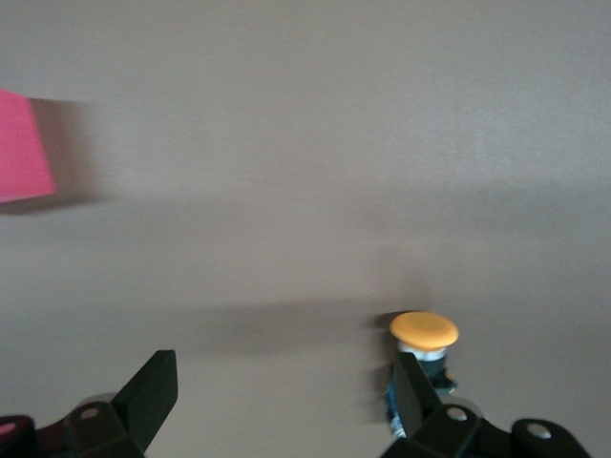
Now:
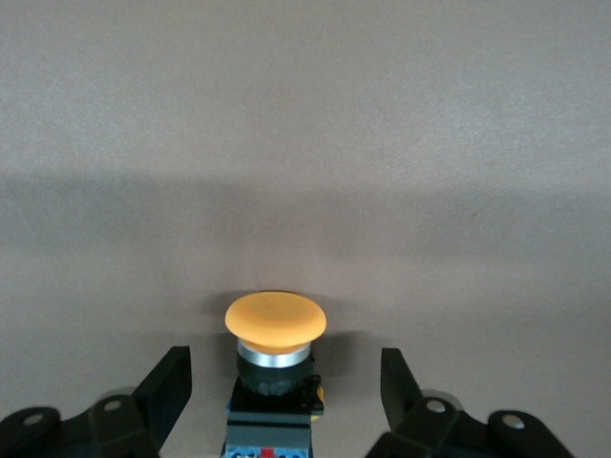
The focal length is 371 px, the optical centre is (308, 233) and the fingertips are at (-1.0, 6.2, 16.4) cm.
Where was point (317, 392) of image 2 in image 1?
[447, 376]
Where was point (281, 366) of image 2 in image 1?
[429, 360]
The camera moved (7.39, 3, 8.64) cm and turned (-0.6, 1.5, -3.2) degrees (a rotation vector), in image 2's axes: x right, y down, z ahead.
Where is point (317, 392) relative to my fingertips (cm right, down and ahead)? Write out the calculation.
In image 1: (447, 376)
Lens distortion: small
Corrected for the turn = (447, 376) rotated by (0.6, -1.5, 3.2) degrees = (428, 377)
Disparity in x = 428 - 317 = 111 px
Pixels from centre = 428 - 308 = 120 px
Depth = (focal length × move right - pixels from centre × move ahead) / disparity = (371 × 7.39 - 120 × 8.64) / 111 = (2741.69 - 1036.8) / 111 = 1704.89 / 111 = 15.4 cm
Right of the camera = (x - centre x) × depth / focal length = (317 - 308) × 15.4 / 371 = 0.4 cm
Down from the camera = (y - centre y) × depth / focal length = (392 - 233) × 15.4 / 371 = 6.6 cm
Offset = (right, down, depth) - fingertips = (0.4, 6.6, 15.4) - (-1.0, 6.2, 16.4) = (1.4, 0.4, -1.0) cm
Between the fingers? yes
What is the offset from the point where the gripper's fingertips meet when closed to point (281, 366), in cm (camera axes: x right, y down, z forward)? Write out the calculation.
In image 1: (429, 360)
Lens distortion: small
Corrected for the turn = (429, 360) rotated by (0.6, -1.5, 3.2) degrees = (411, 361)
Disparity in x = 411 - 281 = 130 px
Pixels from centre = 411 - 308 = 103 px
Depth = (focal length × move right - pixels from centre × move ahead) / disparity = (371 × 7.39 - 103 × 8.64) / 130 = (2741.69 - 889.92) / 130 = 1851.77 / 130 = 14.2 cm
Right of the camera = (x - centre x) × depth / focal length = (281 - 308) × 14.2 / 371 = -1.0 cm
Down from the camera = (y - centre y) × depth / focal length = (366 - 233) × 14.2 / 371 = 5.1 cm
Offset = (right, down, depth) - fingertips = (-1.0, 5.1, 14.2) - (-1.0, 6.2, 16.4) = (0.0, -1.1, -2.2) cm
Between the fingers? maybe
